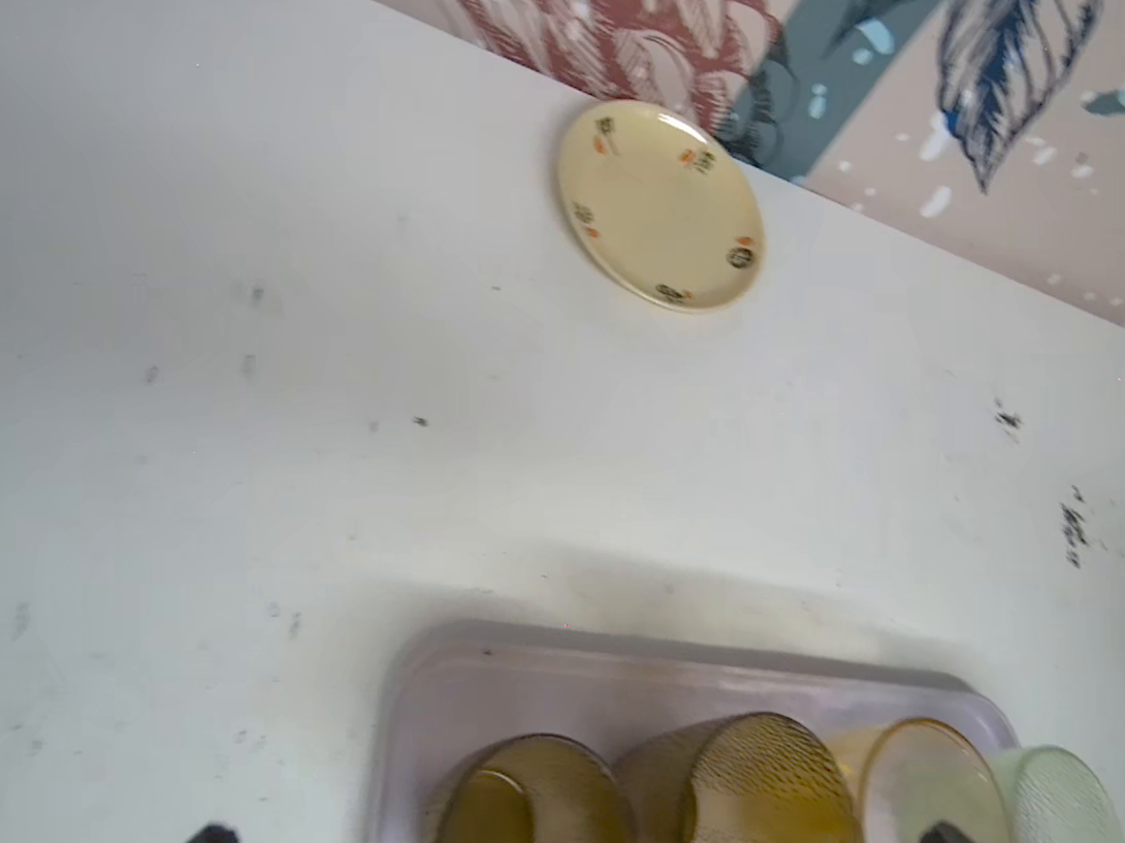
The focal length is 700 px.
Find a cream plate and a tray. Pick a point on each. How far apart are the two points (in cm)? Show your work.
Cream plate: at (663, 212), depth ≈ 46.9 cm
Tray: at (490, 680), depth ≈ 32.5 cm
Gap across the image ≈ 27.2 cm
Depth gap = 46.9 - 32.5 = 14.4 cm
Total distance = sqrt(gap across the image^2 + depth gap^2) = sqrt(27.2^2 + 14.4^2) = 30.8 cm
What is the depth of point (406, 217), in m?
0.393
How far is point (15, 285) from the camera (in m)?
0.305
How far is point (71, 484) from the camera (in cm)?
28.9
